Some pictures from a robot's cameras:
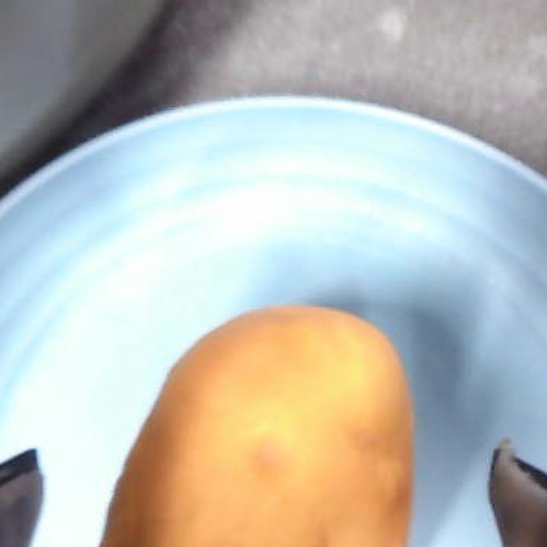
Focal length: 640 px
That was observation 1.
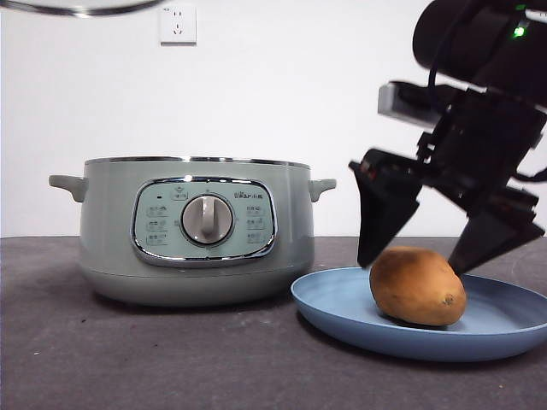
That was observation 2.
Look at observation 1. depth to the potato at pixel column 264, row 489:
110 mm
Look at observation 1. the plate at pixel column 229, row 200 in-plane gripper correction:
Left 10 mm, up 46 mm
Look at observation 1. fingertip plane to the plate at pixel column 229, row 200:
57 mm
